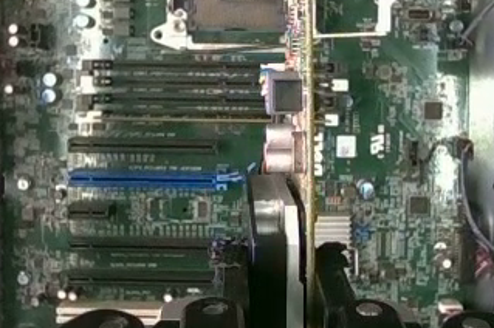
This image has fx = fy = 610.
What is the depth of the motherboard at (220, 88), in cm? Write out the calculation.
Real size ≈ 28.2 cm
Edge pixels: (4, 94), (467, 83)
Apparent size = √((467 - 4)² + (94 - 83)²) = 463 px
Depth = focal length × real size / apparent size = 610 × 28.2 / 463 = 37.2 cm
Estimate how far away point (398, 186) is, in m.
0.37
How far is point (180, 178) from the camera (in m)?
0.37
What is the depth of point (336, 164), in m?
0.37
